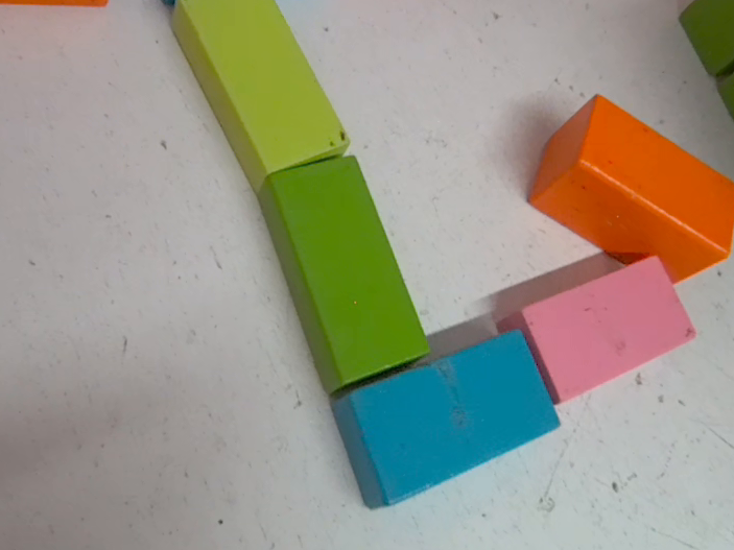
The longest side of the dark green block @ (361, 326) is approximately 0.060 m.
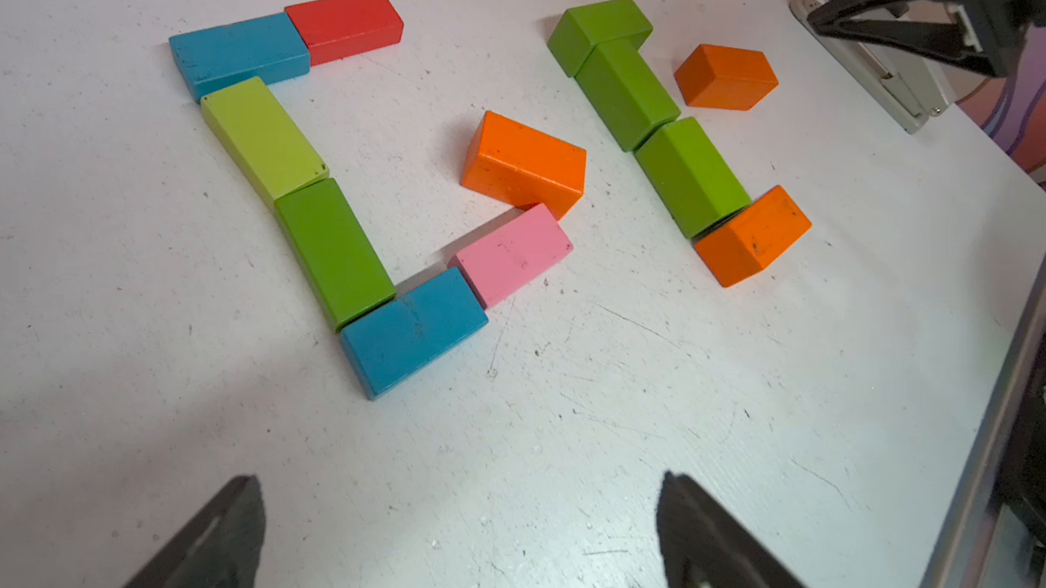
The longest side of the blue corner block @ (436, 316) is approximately 0.060 m.
